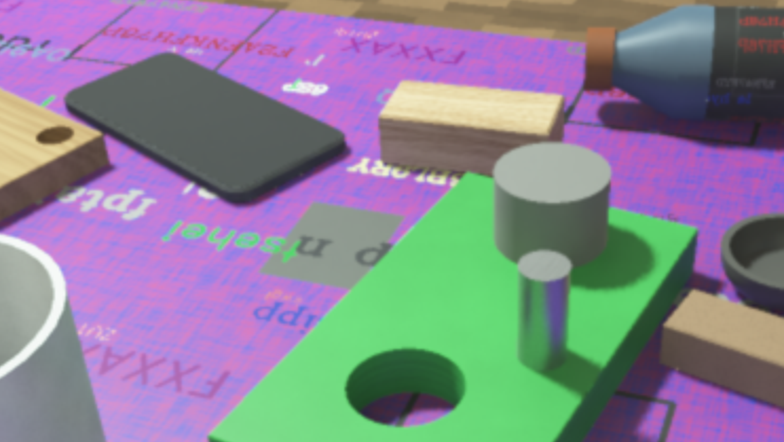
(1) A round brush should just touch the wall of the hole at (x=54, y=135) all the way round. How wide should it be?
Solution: 18 millimeters
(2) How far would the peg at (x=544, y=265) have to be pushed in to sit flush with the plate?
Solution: 38 millimeters
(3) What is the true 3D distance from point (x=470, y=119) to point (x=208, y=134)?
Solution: 129 millimeters
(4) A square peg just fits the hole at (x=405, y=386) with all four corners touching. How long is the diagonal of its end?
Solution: 41 millimeters
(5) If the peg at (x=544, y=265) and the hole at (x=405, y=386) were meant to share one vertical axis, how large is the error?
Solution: 50 millimeters
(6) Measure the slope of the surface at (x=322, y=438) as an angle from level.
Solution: 0°
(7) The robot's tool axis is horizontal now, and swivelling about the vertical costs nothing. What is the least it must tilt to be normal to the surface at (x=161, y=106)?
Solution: 90°
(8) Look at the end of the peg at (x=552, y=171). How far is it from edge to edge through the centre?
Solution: 44 millimeters
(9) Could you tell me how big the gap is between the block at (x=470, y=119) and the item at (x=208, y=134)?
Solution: 20 millimeters
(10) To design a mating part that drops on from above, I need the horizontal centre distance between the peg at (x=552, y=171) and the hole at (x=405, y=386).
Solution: 104 millimeters
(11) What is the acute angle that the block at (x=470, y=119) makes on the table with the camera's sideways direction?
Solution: 17°
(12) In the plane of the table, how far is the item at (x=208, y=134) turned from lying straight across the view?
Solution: 46°
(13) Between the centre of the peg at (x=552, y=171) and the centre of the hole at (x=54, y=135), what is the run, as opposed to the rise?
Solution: 249 millimeters
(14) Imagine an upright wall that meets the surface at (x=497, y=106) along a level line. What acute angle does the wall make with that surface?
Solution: 90°
